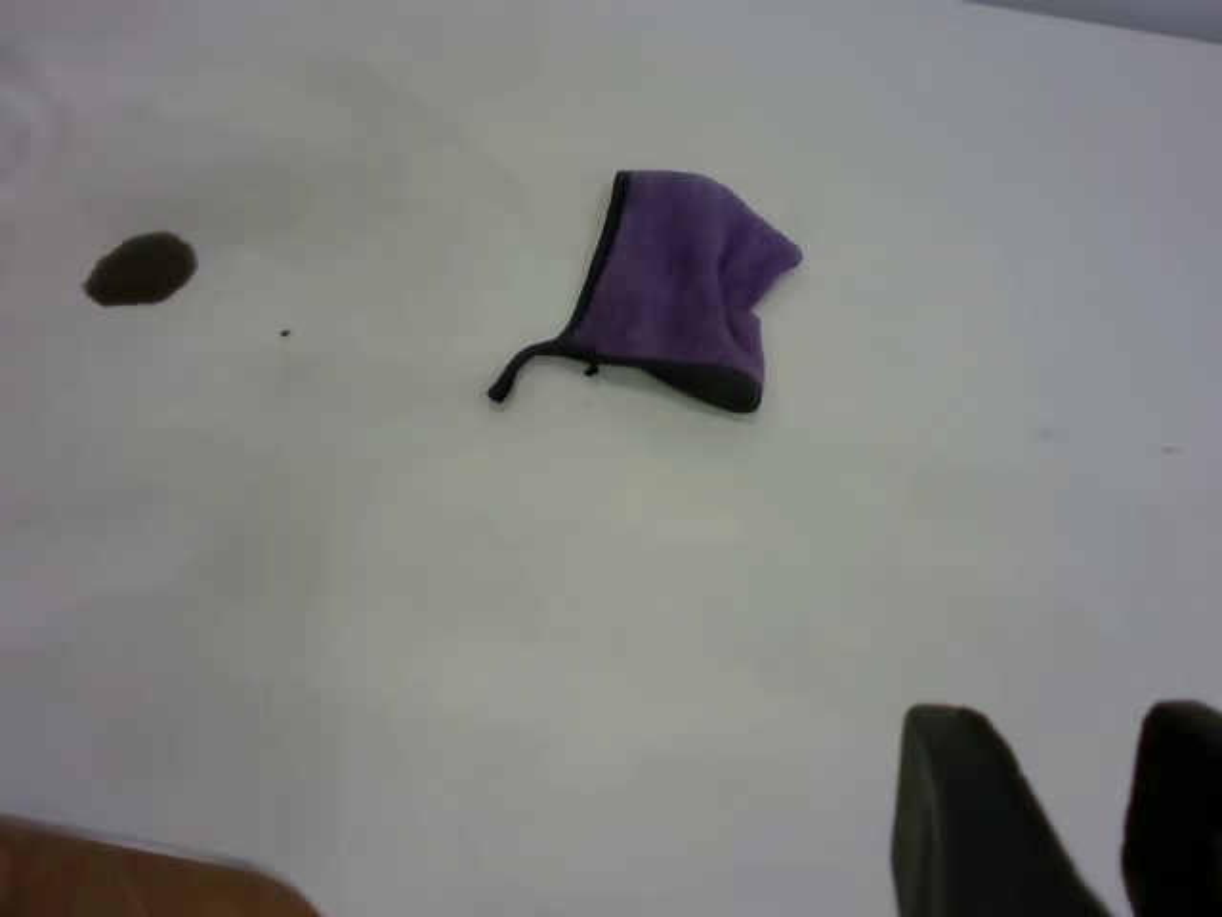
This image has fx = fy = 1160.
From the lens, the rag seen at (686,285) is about 0.570 m away.
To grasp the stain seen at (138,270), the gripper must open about 0.052 m.
